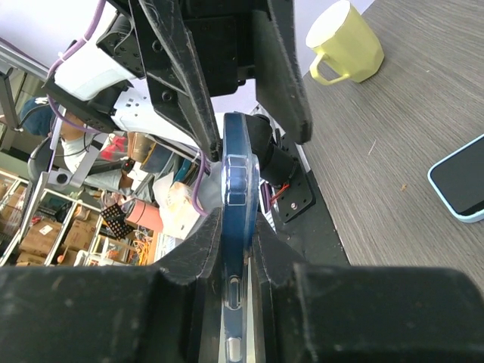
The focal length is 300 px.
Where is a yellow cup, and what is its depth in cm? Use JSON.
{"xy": [342, 39], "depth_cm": 42.9}
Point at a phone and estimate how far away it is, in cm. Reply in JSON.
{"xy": [456, 177], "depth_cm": 30.0}
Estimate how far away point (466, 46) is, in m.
0.371
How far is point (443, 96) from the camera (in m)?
0.365
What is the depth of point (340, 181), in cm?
44.3
